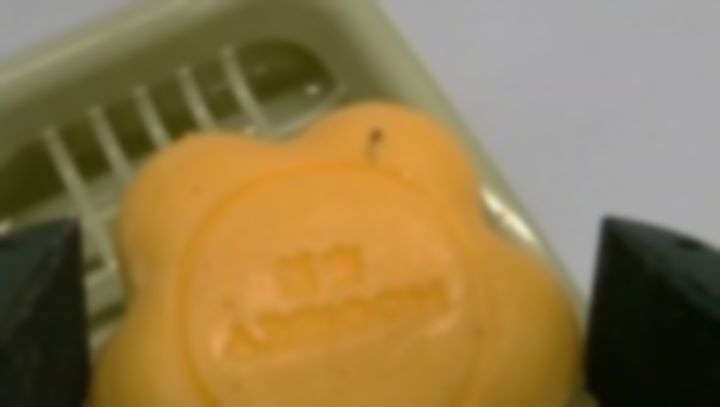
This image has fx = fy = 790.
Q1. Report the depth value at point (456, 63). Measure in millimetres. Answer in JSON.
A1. {"answer_mm": 174}

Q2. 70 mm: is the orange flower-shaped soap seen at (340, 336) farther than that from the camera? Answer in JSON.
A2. {"answer": true}

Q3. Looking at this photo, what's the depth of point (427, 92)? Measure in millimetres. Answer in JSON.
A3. {"answer_mm": 132}

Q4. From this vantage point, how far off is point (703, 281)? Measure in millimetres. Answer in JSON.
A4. {"answer_mm": 83}

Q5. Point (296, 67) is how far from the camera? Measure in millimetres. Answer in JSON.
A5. {"answer_mm": 148}

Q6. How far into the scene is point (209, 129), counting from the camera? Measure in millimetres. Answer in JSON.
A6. {"answer_mm": 143}

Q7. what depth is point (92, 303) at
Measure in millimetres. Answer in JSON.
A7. {"answer_mm": 116}

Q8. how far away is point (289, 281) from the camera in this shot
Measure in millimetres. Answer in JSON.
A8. {"answer_mm": 94}

